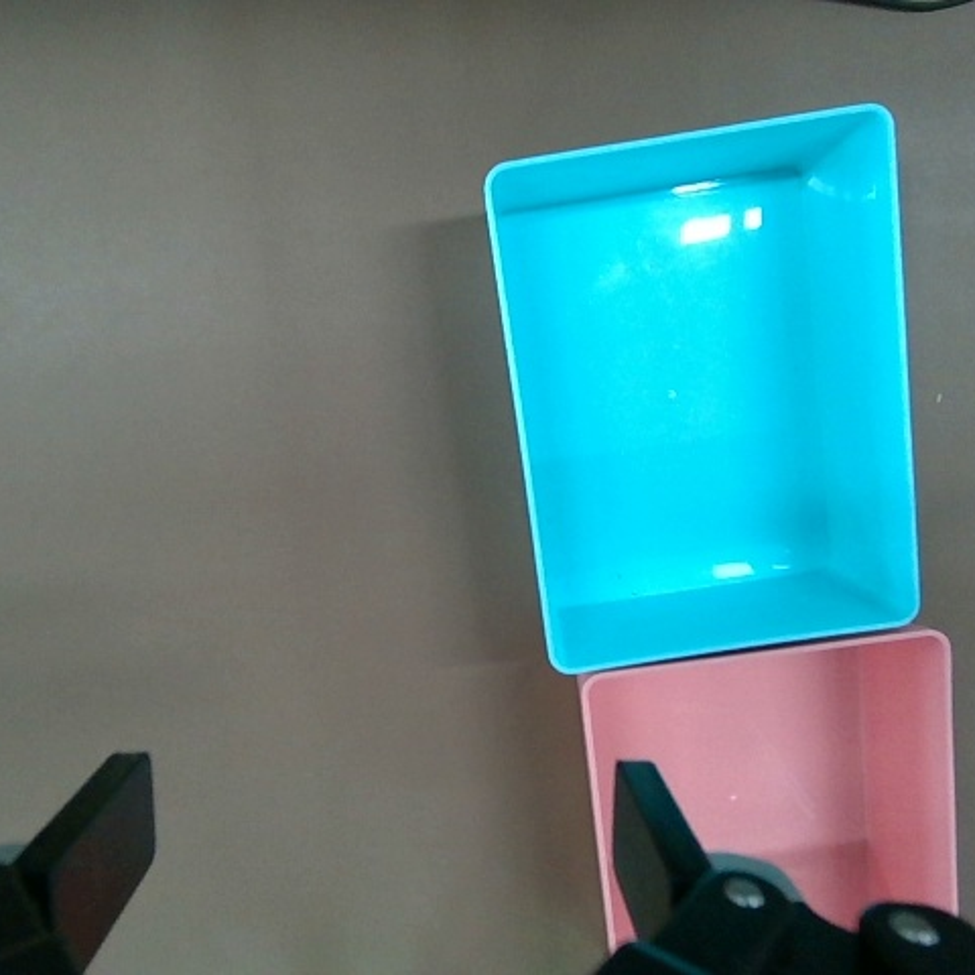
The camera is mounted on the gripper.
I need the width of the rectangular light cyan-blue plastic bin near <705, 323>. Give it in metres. 0.251 m
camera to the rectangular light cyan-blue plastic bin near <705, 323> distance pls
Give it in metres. 0.568 m
